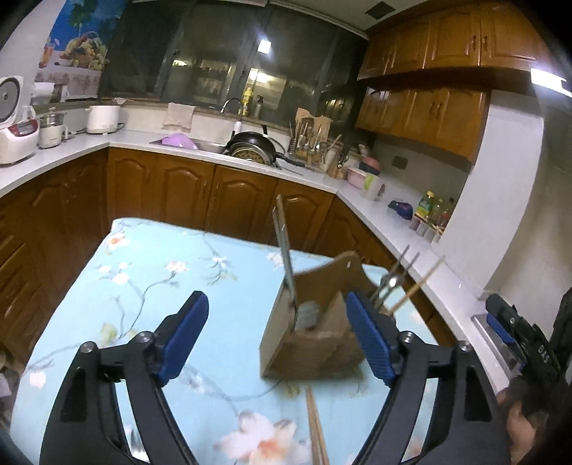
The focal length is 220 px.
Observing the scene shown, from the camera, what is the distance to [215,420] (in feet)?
0.609

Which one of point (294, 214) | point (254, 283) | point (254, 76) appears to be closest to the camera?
point (254, 283)

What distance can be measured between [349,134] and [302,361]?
1955 millimetres

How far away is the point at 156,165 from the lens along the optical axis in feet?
3.510

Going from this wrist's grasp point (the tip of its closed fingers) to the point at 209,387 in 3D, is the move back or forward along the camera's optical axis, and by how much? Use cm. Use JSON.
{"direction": "forward", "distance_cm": 9.4}

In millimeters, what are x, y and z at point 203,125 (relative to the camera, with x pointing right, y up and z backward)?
(-546, 833, -1471)

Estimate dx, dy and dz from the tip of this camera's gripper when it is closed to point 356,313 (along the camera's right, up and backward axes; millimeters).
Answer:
(41, -5, 29)

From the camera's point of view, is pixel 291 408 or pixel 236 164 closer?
pixel 291 408

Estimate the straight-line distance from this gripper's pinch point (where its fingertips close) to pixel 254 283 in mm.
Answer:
312

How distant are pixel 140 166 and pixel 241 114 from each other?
0.820 m

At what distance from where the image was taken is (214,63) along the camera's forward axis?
4.471 feet

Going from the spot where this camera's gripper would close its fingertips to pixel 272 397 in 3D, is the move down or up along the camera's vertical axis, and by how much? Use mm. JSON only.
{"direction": "down", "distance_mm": 181}

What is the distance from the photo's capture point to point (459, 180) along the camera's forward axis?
2.978 ft

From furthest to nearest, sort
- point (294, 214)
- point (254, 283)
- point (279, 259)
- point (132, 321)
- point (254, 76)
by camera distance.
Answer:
point (254, 76), point (294, 214), point (279, 259), point (254, 283), point (132, 321)

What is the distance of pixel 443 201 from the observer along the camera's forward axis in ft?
3.331

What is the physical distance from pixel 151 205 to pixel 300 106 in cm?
137.9

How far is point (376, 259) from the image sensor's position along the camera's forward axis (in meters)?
0.818

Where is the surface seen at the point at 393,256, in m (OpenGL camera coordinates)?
(0.432, -0.078, -0.726)

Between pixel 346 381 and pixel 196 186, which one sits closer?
pixel 346 381

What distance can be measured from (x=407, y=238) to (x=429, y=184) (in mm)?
602

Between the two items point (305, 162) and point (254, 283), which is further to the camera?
point (305, 162)

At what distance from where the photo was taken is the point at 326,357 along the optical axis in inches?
9.62

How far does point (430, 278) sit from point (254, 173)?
3.215 feet

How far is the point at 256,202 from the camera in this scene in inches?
49.46

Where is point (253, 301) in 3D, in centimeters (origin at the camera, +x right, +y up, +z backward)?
(-4.0, -12.1, -38.8)

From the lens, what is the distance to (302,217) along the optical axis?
1.337 meters

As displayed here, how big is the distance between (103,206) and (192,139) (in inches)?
32.75
